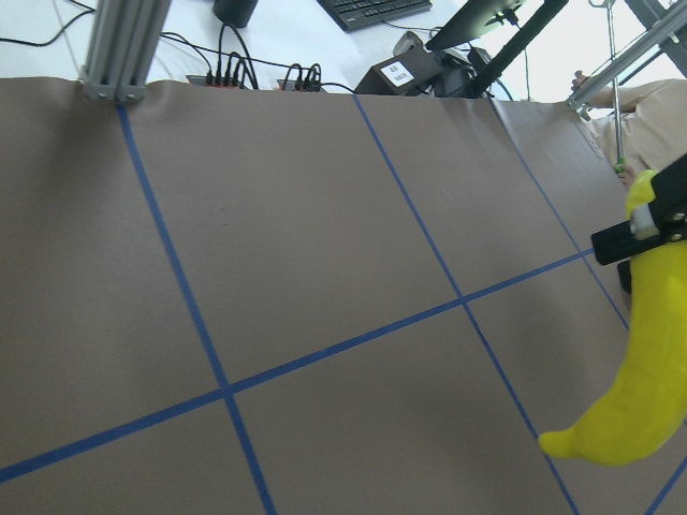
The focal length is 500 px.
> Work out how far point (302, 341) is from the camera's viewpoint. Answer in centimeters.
It's 57.3 cm away.
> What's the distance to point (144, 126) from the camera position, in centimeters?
Approximately 60.2 cm.
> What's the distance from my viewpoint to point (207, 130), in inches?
The camera is 25.6 in from point (207, 130).
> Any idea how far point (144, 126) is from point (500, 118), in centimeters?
I'd say 78.7 cm.
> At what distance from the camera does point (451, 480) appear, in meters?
Its depth is about 0.588 m.
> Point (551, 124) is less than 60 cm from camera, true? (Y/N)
N
